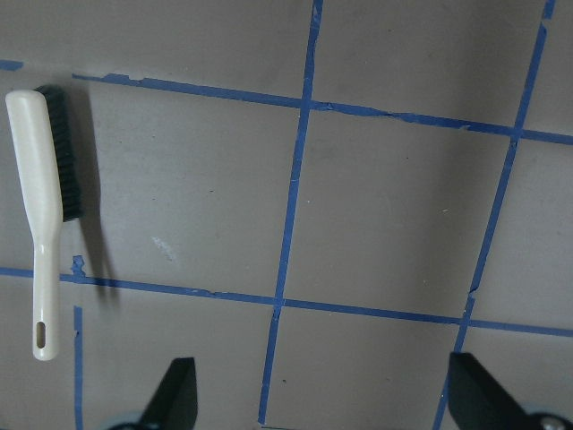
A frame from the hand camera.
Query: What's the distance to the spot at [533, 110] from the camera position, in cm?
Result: 45.6 cm.
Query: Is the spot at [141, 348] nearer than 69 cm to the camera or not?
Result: Yes.
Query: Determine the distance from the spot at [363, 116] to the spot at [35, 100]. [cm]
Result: 33.2 cm.
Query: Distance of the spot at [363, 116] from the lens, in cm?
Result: 45.7 cm.
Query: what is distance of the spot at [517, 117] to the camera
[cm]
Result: 45.8 cm.
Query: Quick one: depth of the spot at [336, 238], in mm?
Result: 495 mm.
